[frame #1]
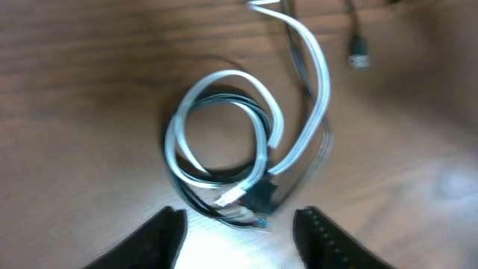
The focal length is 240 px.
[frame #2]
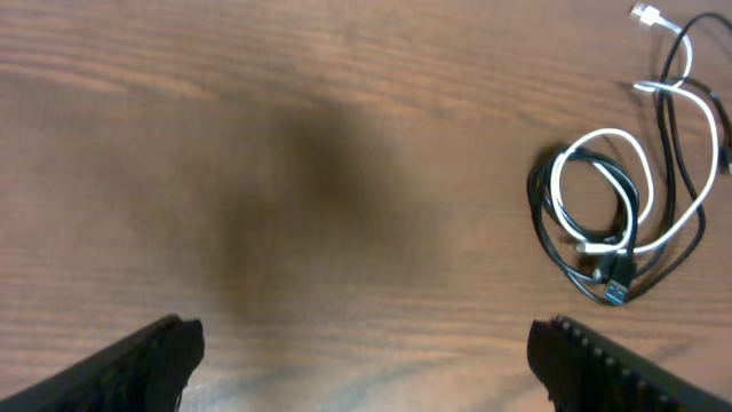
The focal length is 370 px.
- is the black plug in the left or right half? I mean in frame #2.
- Right
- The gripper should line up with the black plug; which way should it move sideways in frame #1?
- Right
